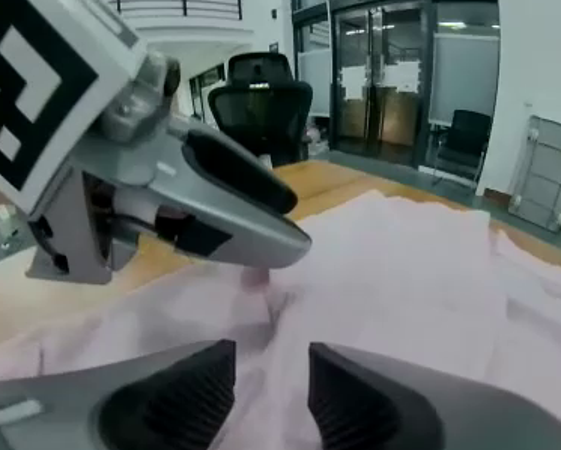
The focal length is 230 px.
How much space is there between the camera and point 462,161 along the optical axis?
227.1cm

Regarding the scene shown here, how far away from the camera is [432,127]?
2.789 m

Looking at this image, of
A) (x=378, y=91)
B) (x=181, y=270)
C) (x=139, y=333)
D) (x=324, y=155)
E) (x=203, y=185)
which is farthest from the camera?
(x=324, y=155)

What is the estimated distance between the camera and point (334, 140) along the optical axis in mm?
4136

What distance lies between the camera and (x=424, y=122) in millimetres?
2816

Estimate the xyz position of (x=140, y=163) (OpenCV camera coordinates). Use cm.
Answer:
(-6.9, -3.1, 9.9)

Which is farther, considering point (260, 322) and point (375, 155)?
point (375, 155)

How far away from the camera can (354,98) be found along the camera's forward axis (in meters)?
3.495

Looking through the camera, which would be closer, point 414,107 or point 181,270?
point 181,270

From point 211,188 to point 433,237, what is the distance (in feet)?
0.788

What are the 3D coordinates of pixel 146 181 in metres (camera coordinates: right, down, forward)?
(-0.065, -0.022, 0.099)

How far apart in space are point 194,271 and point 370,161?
3811 mm

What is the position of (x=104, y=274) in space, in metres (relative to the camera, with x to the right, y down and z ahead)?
(-0.112, 0.031, 0.120)

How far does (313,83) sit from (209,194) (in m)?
4.750

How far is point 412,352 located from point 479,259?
142 millimetres

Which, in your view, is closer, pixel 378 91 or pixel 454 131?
pixel 454 131

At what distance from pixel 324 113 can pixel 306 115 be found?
336.8 cm

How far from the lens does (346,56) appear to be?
3.264 metres

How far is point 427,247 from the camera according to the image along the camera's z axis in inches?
8.59

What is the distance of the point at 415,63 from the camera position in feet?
8.381

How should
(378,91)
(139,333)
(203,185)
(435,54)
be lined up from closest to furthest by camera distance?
(203,185), (139,333), (435,54), (378,91)

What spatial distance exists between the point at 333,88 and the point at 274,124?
10.992 ft

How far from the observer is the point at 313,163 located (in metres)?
0.553
